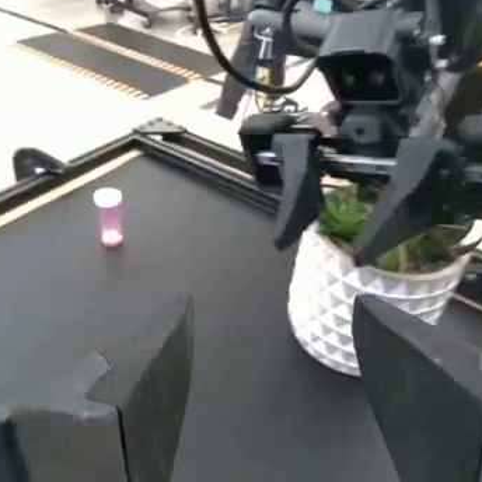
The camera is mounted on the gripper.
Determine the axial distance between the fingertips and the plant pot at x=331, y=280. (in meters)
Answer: 0.218 meters
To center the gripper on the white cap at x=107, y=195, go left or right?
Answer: Left
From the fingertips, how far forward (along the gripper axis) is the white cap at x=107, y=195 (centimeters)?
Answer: 36.5 centimeters
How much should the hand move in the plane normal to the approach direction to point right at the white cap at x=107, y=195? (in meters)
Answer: Left: 0.145 meters; down: 0.069 meters
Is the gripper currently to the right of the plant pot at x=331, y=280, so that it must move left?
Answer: No
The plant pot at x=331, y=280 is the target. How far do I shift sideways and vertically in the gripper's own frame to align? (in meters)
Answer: Right: 0.063 meters; down: 0.097 meters
